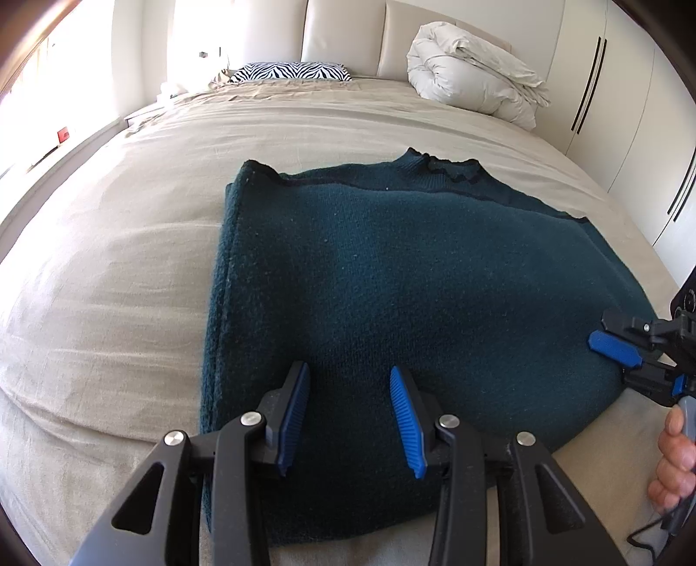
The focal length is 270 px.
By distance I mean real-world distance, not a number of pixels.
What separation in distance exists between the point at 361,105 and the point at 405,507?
737 millimetres

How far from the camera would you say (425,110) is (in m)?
0.63

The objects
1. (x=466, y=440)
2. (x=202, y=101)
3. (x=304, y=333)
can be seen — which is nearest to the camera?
(x=466, y=440)

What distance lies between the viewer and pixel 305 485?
0.275ft

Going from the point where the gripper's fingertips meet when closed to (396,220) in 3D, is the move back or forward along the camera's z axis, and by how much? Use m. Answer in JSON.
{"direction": "forward", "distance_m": 0.043}

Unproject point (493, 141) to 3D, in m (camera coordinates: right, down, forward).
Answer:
(0.359, -0.391, 0.495)

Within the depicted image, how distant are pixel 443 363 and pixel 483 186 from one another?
0.24 m

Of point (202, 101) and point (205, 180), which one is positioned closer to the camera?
point (205, 180)

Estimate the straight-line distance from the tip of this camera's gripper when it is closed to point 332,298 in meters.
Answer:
0.04

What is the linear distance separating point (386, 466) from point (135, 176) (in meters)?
0.37

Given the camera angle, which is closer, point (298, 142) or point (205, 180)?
point (205, 180)

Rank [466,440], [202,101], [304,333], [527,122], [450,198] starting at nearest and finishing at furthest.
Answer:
1. [466,440]
2. [304,333]
3. [450,198]
4. [202,101]
5. [527,122]

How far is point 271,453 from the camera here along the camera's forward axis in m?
0.06

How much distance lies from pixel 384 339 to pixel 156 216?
20.5 cm

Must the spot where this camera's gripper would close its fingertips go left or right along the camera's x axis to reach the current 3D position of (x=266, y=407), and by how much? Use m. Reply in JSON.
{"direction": "left", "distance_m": 0.027}

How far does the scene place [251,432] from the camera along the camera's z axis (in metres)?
0.07

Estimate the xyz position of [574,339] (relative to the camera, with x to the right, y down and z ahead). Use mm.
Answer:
(164, 28, 140)

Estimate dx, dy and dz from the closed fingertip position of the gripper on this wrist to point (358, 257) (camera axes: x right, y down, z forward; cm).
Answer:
(0.7, -5.9, 2.0)

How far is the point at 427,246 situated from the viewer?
162 mm

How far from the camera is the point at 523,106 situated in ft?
2.60

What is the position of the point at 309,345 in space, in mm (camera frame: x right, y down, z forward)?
(-17, 20, 119)

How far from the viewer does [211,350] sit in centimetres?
9.9

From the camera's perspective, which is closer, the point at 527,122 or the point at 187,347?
the point at 187,347

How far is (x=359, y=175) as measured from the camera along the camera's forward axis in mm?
230

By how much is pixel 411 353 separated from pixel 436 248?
0.247ft

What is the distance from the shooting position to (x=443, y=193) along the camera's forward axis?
0.673 ft

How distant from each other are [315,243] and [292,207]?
0.137ft
